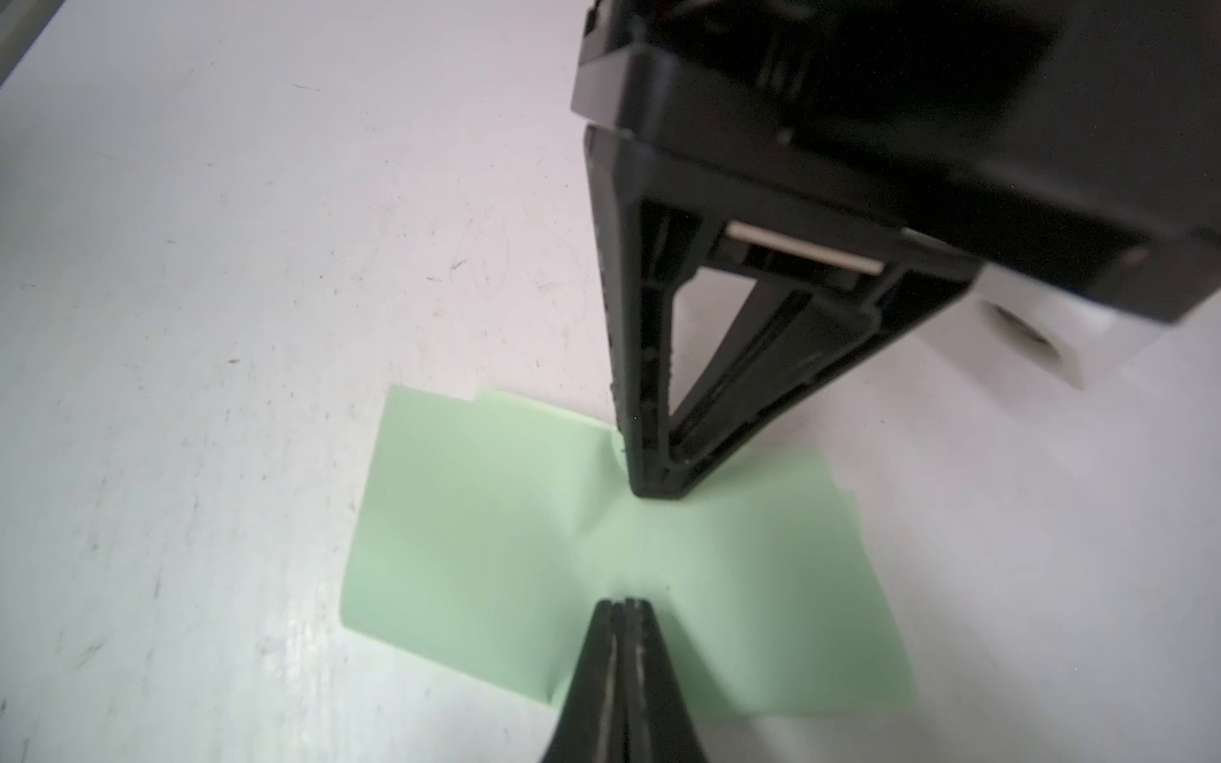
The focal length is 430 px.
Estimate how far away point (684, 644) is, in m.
0.100
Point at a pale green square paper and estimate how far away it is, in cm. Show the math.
Position in the image: (503, 528)
Opposite edges: (358, 517), (893, 618)
Size in pixels = sqrt((893 - 358)^2 + (618 - 517)^2) = 544 px
Real size: about 13.7 cm
Depth = focal length * real size / size in pixels = 430 * 13.7 / 544 = 10.8 cm
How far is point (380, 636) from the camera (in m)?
0.095
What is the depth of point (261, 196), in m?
0.168
